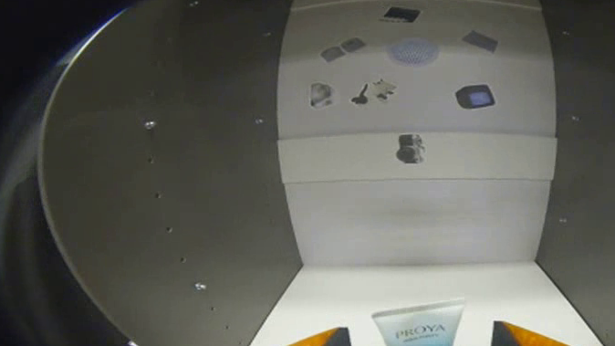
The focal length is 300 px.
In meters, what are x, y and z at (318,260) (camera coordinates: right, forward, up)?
(0.014, 0.462, -0.158)

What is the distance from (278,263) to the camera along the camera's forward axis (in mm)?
403

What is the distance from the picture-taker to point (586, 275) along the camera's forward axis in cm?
19.6

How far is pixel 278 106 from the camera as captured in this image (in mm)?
434

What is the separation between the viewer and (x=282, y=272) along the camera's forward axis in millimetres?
406

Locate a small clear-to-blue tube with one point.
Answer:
[420,345]

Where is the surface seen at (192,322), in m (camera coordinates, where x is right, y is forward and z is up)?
(-0.121, 0.234, -0.143)

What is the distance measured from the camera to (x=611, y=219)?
0.550 feet

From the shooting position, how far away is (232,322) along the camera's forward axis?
28.3 centimetres

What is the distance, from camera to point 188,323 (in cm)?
22.8

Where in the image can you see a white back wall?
[418,211]

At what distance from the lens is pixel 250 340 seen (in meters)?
0.298
